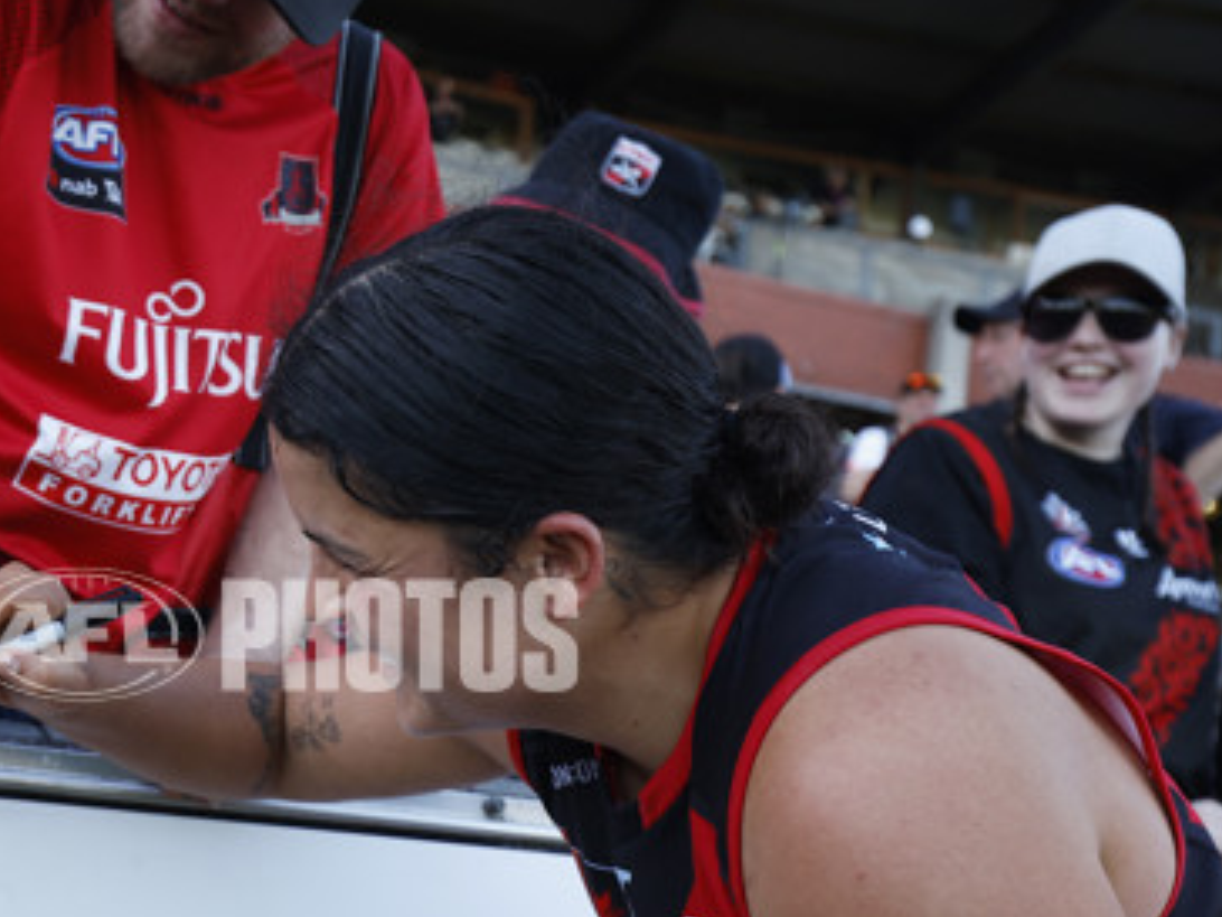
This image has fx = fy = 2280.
Depth-wise, of the surface at column 276, row 226 and the black baseball cap @ column 629, row 193, the nearer is the surface at column 276, row 226.
Comparing how far the surface at column 55, row 115 and the eyeglasses @ column 1106, row 314 are from the camera, the farther is the eyeglasses @ column 1106, row 314.
The depth at the white cap @ column 1112, row 246 is 2.22 metres.
Relative to the camera, the red t-shirt @ column 48, row 226 sits at a depth of 1.59 metres.
The actual distance between the white cap @ column 1112, row 246 and the eyeglasses @ column 1106, row 314 is close to 0.07 metres.
The surface at column 898, row 764 has a depth from the camera of 1.19 metres.
